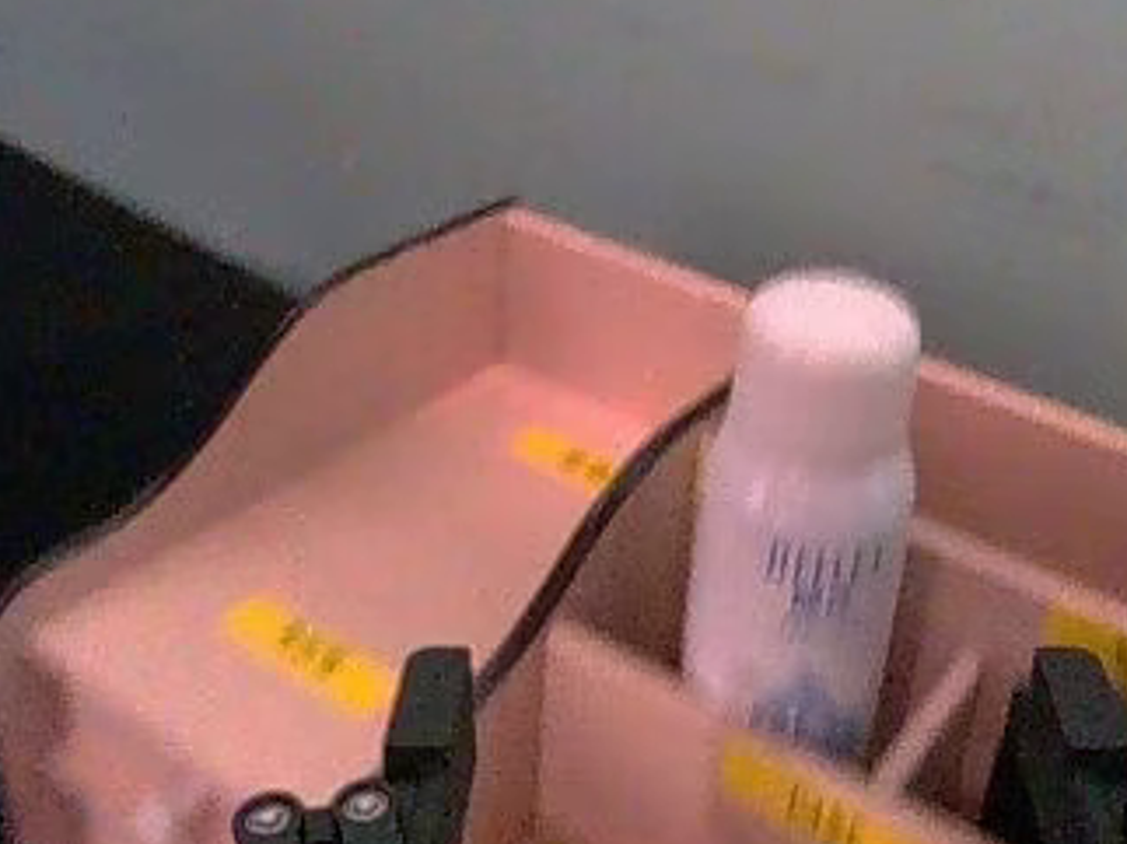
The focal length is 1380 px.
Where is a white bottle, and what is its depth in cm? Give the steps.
Position in the image: (810, 464)
Opposite edges: (771, 728), (839, 275)
Size in the image = sqrt((839 - 771)^2 + (728 - 275)^2) = 458 px
True size: about 9.6 cm
Distance from the camera = focal length * true size / size in the image = 1380 * 9.6 / 458 = 28.9 cm
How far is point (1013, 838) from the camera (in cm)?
27.9
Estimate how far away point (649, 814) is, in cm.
30.4
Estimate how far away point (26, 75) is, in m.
0.765
